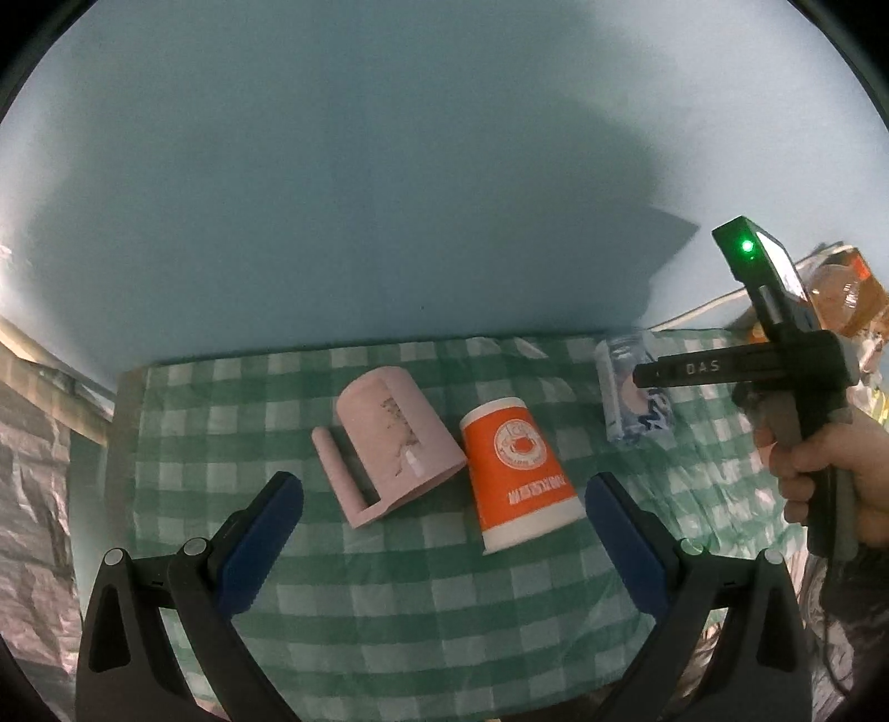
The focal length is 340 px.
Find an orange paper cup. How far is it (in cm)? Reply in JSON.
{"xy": [516, 477], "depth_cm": 22.3}
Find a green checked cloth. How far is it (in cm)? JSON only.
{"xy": [388, 611], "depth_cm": 23.4}
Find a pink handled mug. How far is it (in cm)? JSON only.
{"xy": [388, 444], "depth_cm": 22.9}
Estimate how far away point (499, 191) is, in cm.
19.3
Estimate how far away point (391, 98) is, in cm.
12.9
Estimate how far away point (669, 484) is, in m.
0.294
